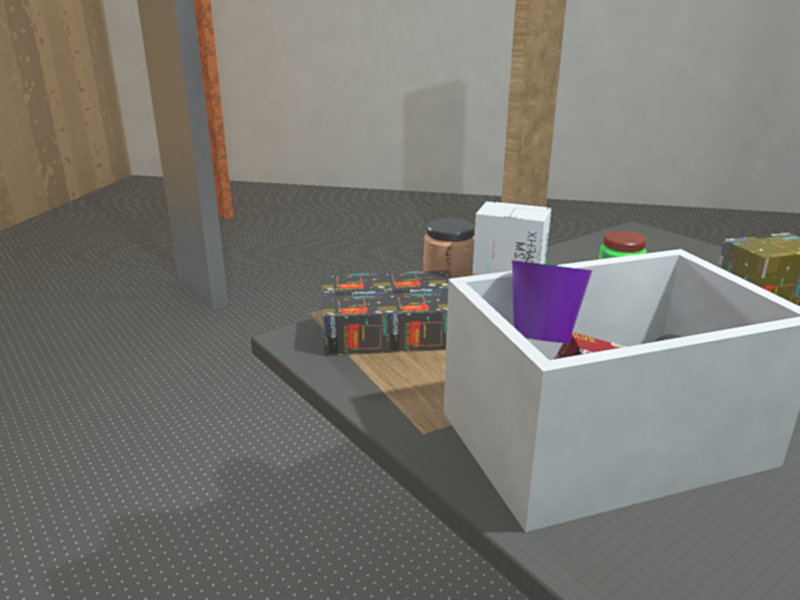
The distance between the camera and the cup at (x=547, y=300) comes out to 0.65 m.
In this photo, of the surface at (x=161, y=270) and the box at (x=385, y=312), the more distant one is the surface at (x=161, y=270).
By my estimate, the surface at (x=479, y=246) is 0.94 m from the camera.
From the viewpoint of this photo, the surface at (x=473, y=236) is 1.02 m away.
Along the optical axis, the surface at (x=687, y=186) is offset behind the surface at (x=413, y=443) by 3.28 m.
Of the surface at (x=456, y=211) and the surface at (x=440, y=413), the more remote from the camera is the surface at (x=456, y=211).
